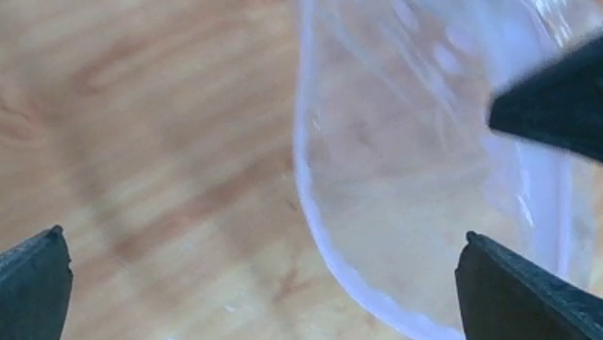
Could you tell me how far apart the spot at <567, 315> and the spot at <572, 131> really are, in millimetres? Roughly is fine. Leave out the unit. Answer: 124
The spot at <24, 46> — depth, in millimetres? Roughly is fine. Leave out the unit. Answer: 365
Distance of the spot at <222, 83> from camera < 800 mm? Answer: Yes
Give the depth of the spot at <30, 309> relative to the camera. Report lengths in millimetres. Roughly is fine. Leave out the unit. Answer: 121
